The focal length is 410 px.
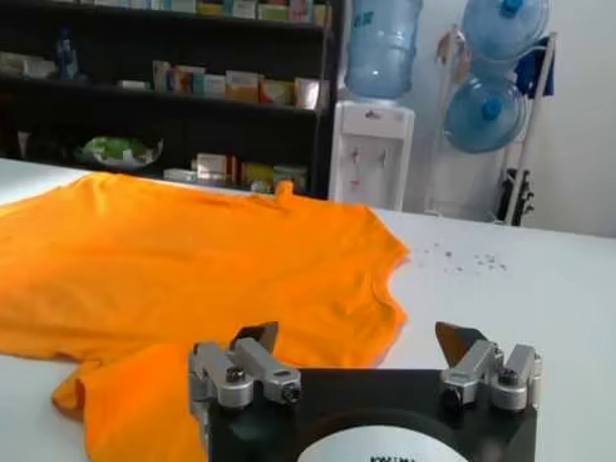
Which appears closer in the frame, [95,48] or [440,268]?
[440,268]

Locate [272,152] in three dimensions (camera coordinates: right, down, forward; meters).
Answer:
(-0.167, -0.381, 2.017)

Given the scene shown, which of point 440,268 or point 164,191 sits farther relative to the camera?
point 164,191

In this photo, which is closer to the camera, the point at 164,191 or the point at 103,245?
the point at 103,245

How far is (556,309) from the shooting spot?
38.4cm

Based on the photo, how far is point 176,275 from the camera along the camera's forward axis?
0.42 metres

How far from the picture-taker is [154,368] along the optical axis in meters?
0.30

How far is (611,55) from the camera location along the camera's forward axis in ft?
5.28

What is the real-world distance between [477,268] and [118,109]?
208.8 cm

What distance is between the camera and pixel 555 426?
0.26m

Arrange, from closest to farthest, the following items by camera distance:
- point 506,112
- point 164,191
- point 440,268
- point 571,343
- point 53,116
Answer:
1. point 571,343
2. point 440,268
3. point 164,191
4. point 506,112
5. point 53,116

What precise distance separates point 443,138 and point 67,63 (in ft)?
5.66

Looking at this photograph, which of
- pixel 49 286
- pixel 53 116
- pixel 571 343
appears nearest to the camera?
pixel 571 343

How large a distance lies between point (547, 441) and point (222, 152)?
6.491 feet

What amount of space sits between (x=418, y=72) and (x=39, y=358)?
1.79 metres

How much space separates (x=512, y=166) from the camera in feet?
5.83

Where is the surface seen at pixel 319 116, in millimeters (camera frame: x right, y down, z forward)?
(49, -467, 1674)

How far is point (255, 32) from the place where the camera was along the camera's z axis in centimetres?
182.4

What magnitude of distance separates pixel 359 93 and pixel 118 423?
60.16 inches

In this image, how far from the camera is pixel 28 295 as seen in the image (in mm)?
377

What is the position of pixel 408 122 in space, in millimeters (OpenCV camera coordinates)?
(376, -405, 1512)

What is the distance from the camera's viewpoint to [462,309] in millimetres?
380

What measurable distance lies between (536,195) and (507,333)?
182.0cm
